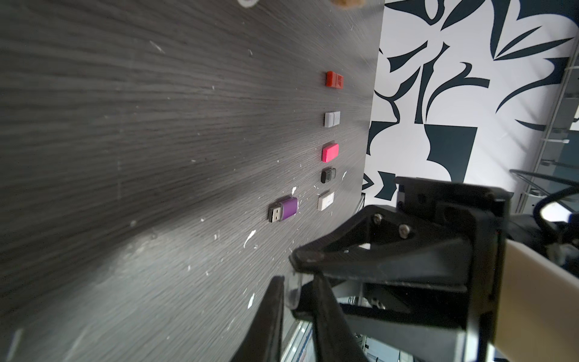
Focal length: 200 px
How much distance separates the camera from the spot at pixel <425, 272>?
~3.6 inches
Estimate the distance from the camera to the spot at pixel <470, 141>.
~23.8 inches
Check which of the spot at pixel <155, 246> and the spot at pixel <278, 272> is farther from the camera.
The spot at pixel <278, 272>
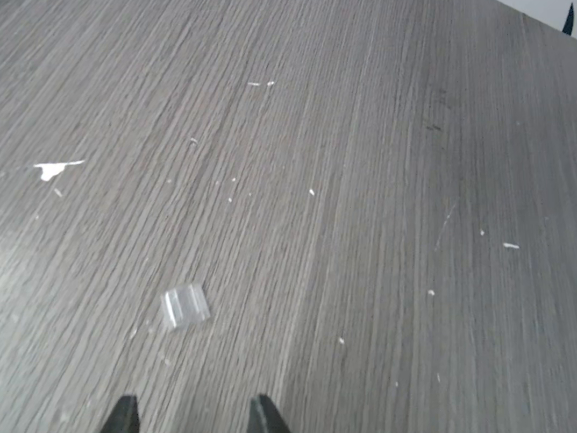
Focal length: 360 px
How much distance separates the camera from the spot at pixel <85, 121>?
~6.2 inches
Estimate the distance from the camera to the spot at pixel <1, 114>.
~5.5 inches
Check which of the spot at pixel <331, 378> and the spot at pixel <367, 248> is farther from the camera.
The spot at pixel <367, 248>
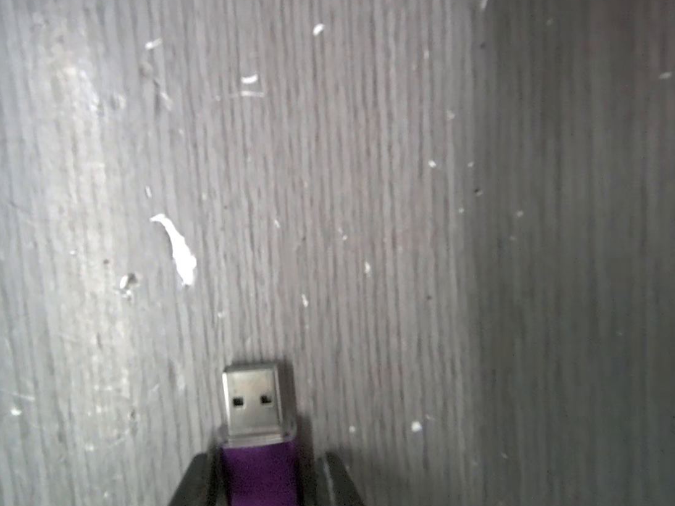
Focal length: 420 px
How much distance separates the camera from the spot at pixel <320, 453>?
~3.8 inches
Estimate the distance from the camera to the spot at pixel <342, 434>.
~3.8 inches
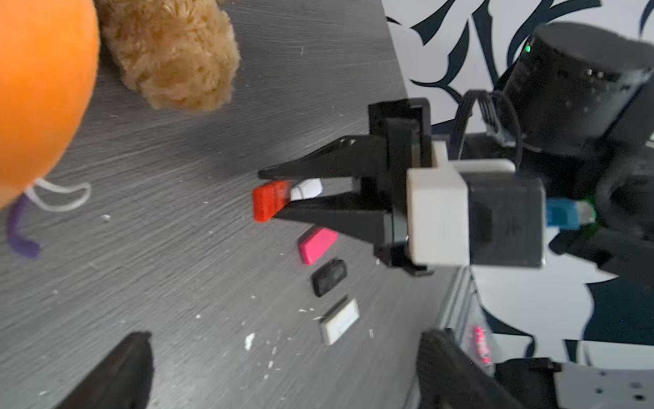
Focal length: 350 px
How much distance separates the camera from the spot at pixel <111, 263>?
~7.0 inches
Estimate the distance from the camera to the spot at pixel <302, 72>.
~14.5 inches
